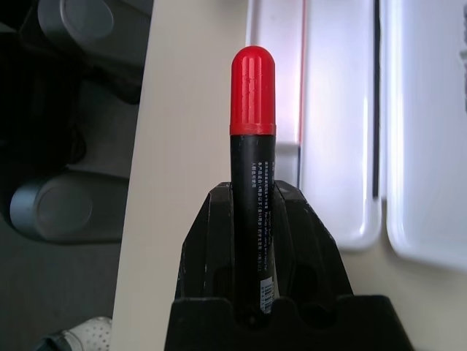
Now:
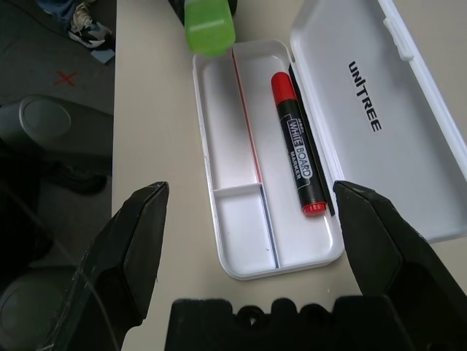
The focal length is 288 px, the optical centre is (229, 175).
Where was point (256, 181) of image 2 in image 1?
[296, 139]
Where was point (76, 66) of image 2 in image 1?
out of view
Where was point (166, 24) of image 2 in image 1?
out of view
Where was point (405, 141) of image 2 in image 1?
out of view
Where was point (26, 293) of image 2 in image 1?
[61, 192]
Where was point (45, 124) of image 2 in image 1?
[87, 22]
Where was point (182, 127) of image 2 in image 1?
[224, 56]
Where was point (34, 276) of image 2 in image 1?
[69, 178]
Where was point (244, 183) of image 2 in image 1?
[283, 139]
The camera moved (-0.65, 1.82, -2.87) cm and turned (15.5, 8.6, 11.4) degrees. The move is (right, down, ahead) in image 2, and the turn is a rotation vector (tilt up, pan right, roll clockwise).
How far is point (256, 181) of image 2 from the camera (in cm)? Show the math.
In image 1: (296, 139)
Lens distortion: small
Without the rotation = (296, 139) rotated by (-15.5, -8.6, -11.4) degrees = (251, 209)
Parallax in y = 209 - 181 = 28 px
Pixels from centre = 209 - 175 = 34 px
Depth = (focal length * move down - pixels from centre * move ahead) / parallax = (288 * 1.82 - 34 * (-2.87)) / 28 = (524.16 - (-97.58)) / 28 = 621.74 / 28 = 22.2 cm
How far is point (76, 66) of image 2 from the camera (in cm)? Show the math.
In image 1: out of view, so can't triangulate
Depth by eye ≈ 117.3 cm
